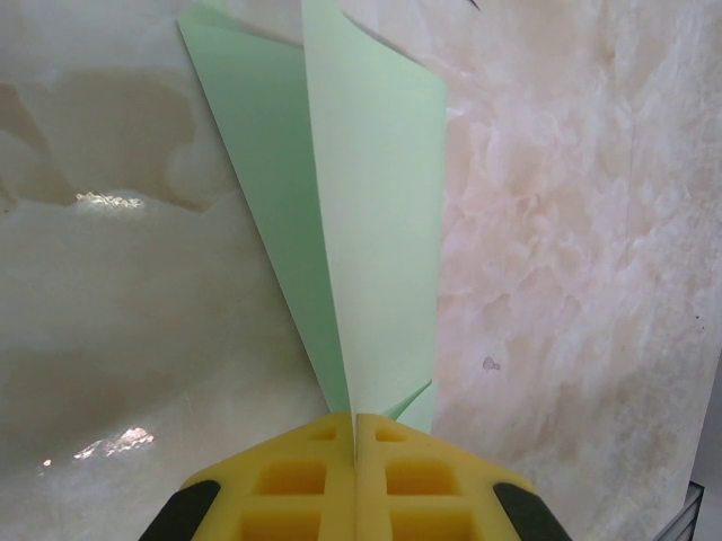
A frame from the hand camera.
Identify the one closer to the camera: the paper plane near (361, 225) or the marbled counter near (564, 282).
The paper plane.
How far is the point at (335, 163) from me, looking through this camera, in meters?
Looks like 0.12 m.
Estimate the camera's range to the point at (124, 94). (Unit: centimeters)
It's 9 cm away.
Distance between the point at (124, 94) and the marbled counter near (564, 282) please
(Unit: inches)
It's about 8 in.
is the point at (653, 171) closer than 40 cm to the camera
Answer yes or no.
yes
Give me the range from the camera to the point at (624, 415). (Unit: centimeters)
Its depth is about 31 cm.
